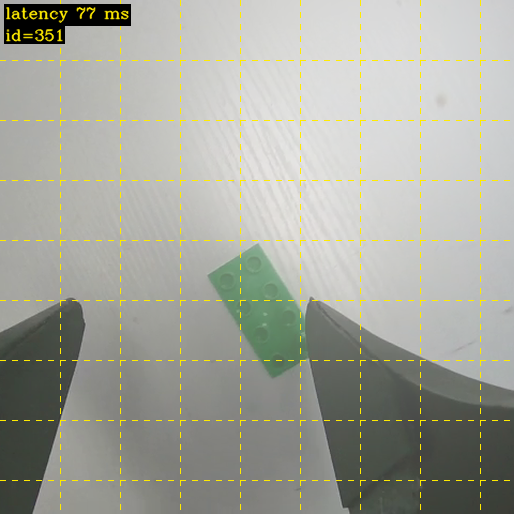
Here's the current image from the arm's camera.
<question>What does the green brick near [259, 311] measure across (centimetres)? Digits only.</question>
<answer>3.2</answer>
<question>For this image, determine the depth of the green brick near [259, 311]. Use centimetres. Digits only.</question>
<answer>21.8</answer>
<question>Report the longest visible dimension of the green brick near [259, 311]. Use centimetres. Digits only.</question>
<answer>6.4</answer>
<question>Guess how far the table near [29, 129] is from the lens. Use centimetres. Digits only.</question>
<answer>23.6</answer>
